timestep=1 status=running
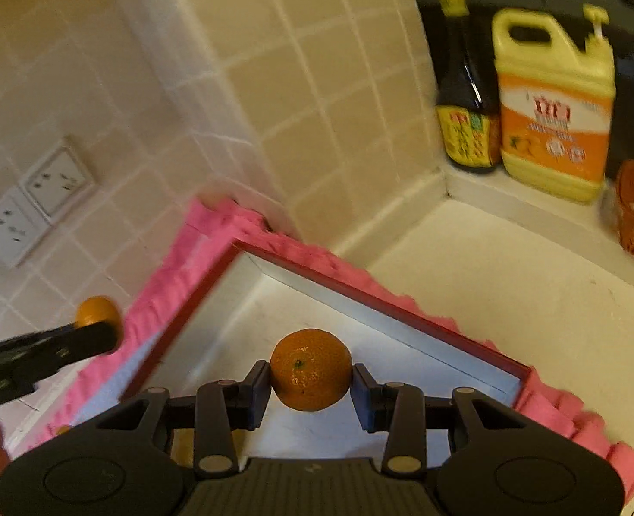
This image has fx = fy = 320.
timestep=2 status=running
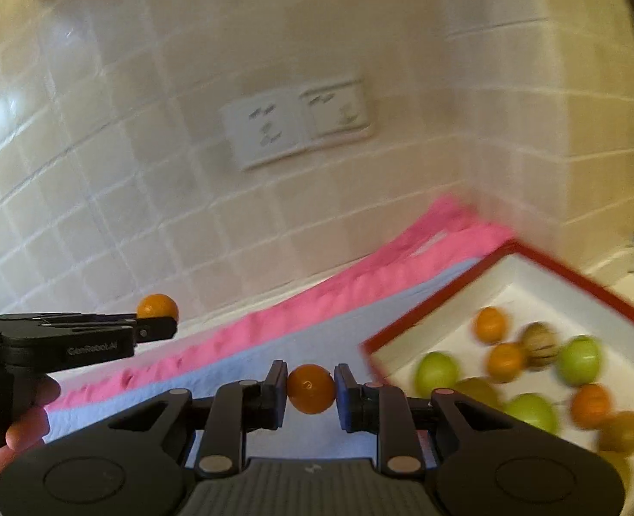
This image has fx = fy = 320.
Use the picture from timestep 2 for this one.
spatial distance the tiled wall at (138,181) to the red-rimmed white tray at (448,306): 0.39 m
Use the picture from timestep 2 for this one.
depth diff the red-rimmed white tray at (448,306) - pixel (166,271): -0.10 m
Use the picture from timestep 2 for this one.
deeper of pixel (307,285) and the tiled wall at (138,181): pixel (307,285)
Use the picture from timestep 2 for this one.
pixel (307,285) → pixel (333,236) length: 0.08 m
